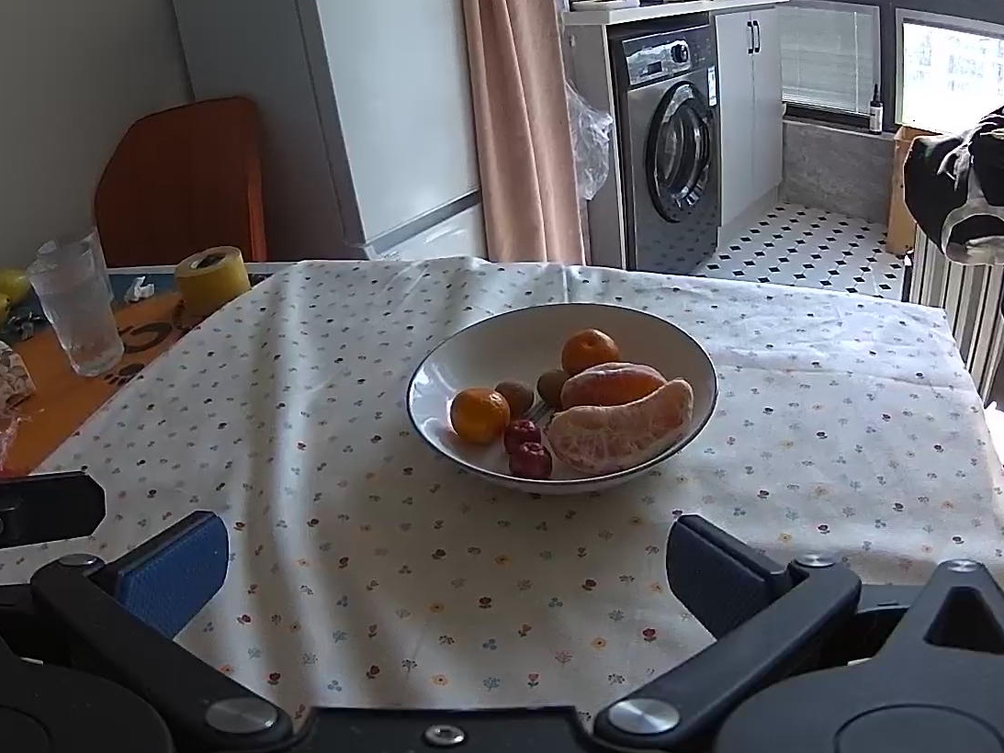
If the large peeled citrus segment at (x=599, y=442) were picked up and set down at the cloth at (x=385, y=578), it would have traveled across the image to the left.
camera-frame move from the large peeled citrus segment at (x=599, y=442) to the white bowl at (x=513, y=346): 41 millimetres left, 58 millimetres up and 115 millimetres forward
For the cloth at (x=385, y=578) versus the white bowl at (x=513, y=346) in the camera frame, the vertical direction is down.
